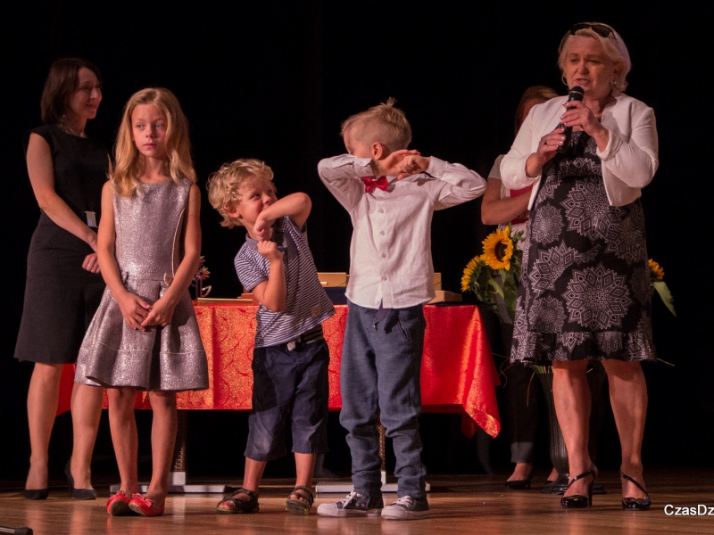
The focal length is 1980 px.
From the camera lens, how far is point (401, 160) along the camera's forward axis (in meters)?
5.02

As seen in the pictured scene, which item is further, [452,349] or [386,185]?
[452,349]

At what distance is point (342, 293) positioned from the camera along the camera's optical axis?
23.1 feet

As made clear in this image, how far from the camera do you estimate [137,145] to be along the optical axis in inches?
223

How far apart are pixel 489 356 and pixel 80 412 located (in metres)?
1.46

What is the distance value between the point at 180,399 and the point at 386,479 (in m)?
1.22

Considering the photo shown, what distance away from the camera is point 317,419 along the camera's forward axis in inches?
222

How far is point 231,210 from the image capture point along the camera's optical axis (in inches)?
227

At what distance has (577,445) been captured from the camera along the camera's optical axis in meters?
5.30

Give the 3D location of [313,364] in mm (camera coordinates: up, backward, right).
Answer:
(-275, -5638, -123)

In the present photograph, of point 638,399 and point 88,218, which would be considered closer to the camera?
point 638,399

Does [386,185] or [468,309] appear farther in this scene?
[468,309]

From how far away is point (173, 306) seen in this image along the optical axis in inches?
213

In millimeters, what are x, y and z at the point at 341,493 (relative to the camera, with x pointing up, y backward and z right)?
(-805, -7051, -56)

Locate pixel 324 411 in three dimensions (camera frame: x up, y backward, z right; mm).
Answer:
(-415, -5700, -94)

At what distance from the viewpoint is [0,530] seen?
162 inches

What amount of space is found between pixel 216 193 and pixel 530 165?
3.26 feet

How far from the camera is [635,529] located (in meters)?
4.43

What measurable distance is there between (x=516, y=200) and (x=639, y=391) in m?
0.85

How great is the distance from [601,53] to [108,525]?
1.79m

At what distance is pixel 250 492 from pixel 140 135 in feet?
3.47
